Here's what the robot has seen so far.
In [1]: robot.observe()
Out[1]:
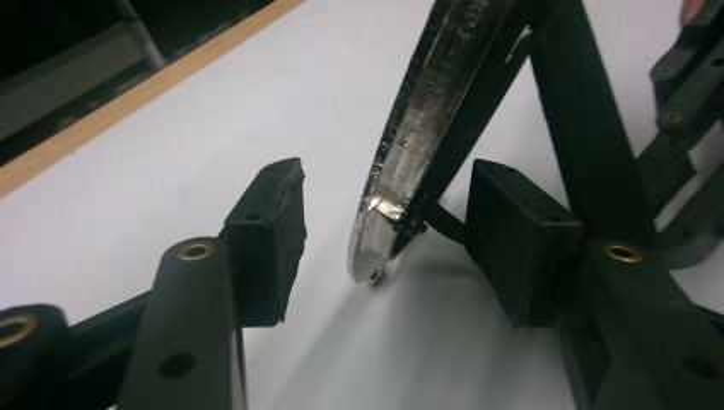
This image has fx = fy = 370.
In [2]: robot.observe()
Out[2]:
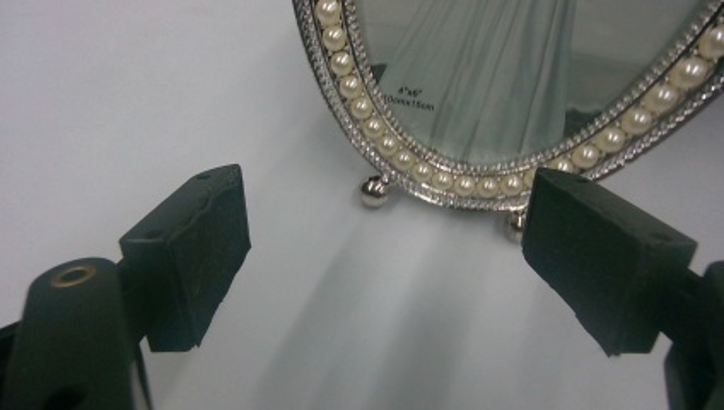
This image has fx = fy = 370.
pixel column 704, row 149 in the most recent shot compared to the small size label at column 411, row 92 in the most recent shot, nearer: The small size label at column 411, row 92 in the most recent shot.
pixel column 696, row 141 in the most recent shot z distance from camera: 171 mm.
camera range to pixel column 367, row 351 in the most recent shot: 120 mm.
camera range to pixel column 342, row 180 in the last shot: 155 mm.
